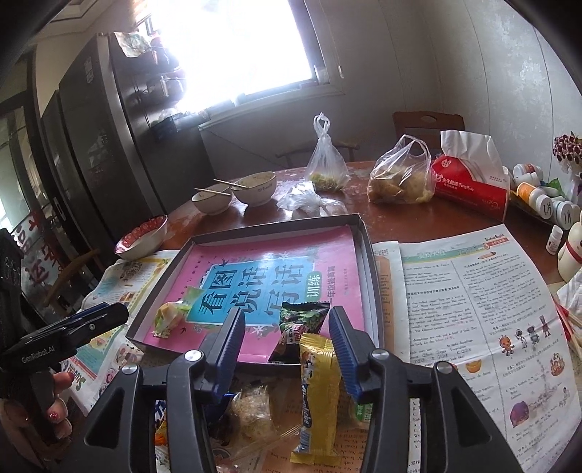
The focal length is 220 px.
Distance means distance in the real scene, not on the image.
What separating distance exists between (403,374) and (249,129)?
1.416 meters

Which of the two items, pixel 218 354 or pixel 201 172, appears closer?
pixel 218 354

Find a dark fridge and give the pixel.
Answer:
[95,146]

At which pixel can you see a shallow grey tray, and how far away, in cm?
(368, 251), 26.5 cm

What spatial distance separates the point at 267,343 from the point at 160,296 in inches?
7.73

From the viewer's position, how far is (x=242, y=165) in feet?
4.405

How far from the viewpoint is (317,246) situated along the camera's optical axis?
0.323 m

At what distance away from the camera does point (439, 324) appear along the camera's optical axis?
19.1 cm

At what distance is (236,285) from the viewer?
301 mm

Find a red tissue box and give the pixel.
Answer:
(473, 182)

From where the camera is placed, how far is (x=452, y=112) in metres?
0.793

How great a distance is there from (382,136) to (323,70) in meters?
0.521

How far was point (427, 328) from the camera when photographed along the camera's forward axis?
193mm

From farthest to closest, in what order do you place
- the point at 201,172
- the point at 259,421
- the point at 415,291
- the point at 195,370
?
the point at 201,172, the point at 415,291, the point at 259,421, the point at 195,370

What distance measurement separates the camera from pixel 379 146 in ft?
3.698

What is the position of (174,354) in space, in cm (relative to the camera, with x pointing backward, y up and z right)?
(-20.3, -10.8, -12.4)

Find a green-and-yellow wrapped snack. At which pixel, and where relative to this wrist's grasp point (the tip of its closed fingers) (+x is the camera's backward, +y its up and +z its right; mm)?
(171, 313), offset (-120, -38, -150)

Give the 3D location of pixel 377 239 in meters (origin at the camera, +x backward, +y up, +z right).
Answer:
(-0.327, 0.023, 0.137)

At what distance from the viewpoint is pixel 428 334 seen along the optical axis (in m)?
0.187

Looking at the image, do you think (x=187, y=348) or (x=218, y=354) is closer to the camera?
(x=218, y=354)

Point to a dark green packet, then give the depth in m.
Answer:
(302,322), 0.197 m

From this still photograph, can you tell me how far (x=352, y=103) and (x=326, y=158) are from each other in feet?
2.861

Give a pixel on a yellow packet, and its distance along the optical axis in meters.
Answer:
(317, 393), 0.135 meters
